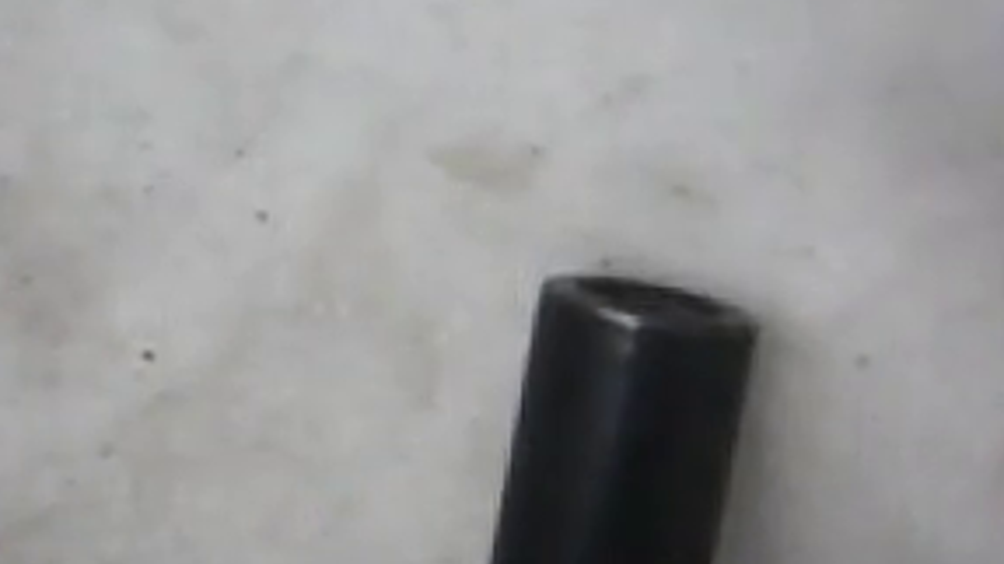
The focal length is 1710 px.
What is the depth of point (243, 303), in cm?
14.7
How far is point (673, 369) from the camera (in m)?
0.129
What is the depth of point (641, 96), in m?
0.141
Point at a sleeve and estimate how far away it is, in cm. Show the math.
Position in the image: (613, 506)
Edge pixels: (503, 490), (720, 532)
Size in the image = √((720 − 503)² + (532 − 490)²) = 221 px
Real size ≈ 1.7 cm
Distance = focal length × real size ÷ size in the image = 1710 × 1.7 ÷ 221 = 13.2 cm
